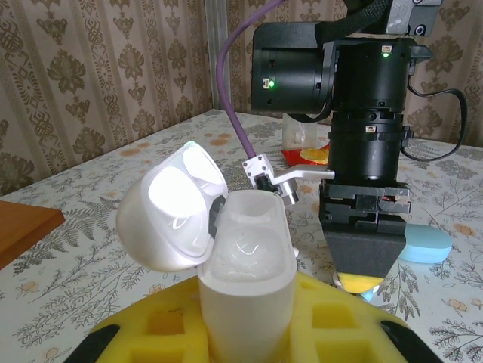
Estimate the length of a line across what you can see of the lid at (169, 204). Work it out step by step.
Actual span ≈ 2.1 cm
Endpoints: (146, 173), (207, 257)
Apparent span = √((207 - 146)² + (257 - 173)²) = 104 px
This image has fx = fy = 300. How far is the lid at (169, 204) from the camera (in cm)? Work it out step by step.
Distance = focal length × actual span / apparent span = 300 × 2.1 / 104 = 6.1 cm
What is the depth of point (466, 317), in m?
0.251
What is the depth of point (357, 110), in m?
0.224
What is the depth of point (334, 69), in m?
0.223
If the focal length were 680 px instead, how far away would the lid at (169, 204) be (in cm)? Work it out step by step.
Distance = focal length × actual span / apparent span = 680 × 2.1 / 104 = 13.7 cm
